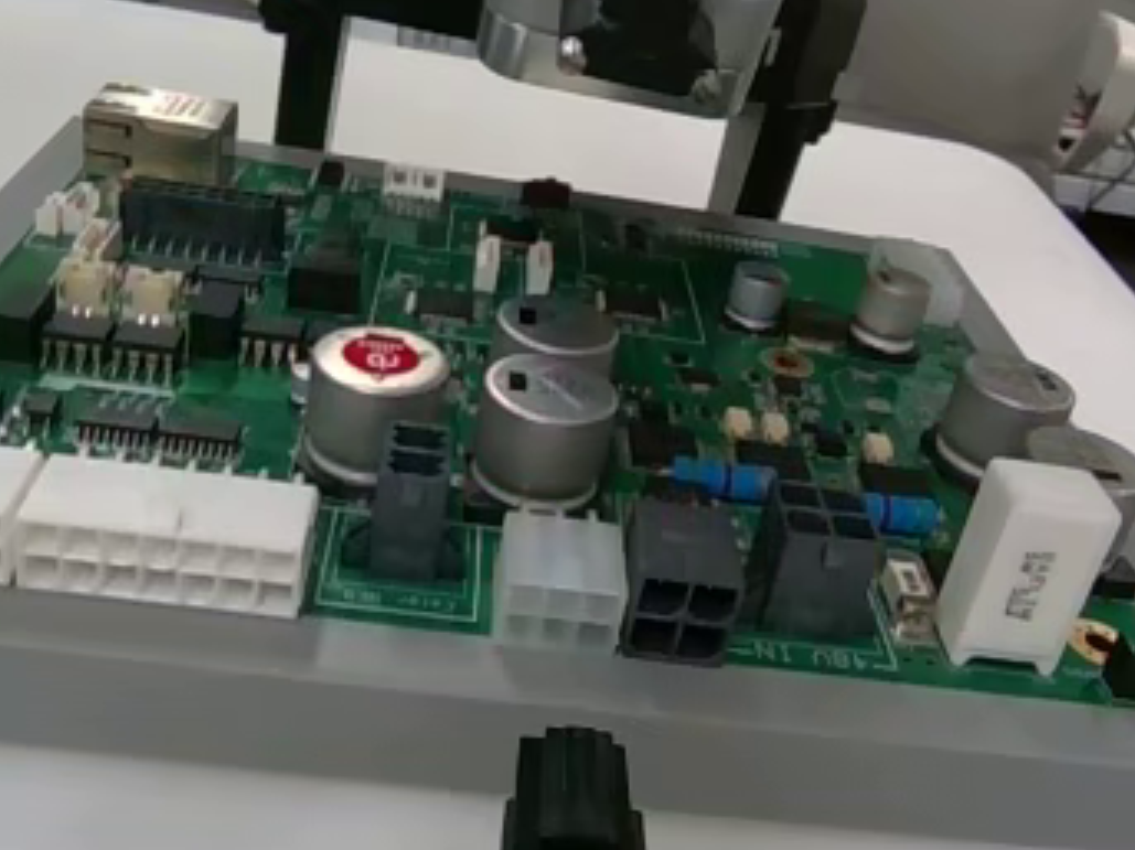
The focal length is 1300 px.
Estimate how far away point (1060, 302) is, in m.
0.692
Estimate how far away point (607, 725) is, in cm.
14.4
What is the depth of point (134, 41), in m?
0.765
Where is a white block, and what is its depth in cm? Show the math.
Pixel: (1024, 563)
Endpoints: (994, 655), (1061, 472)
Size in pixels = sqrt((1061 - 994)^2 + (655 - 472)^2) = 195 px
True size ≈ 2.4 cm
Depth = focal length * true size / size in pixels = 1300 * 2.4 / 195 = 16.0 cm
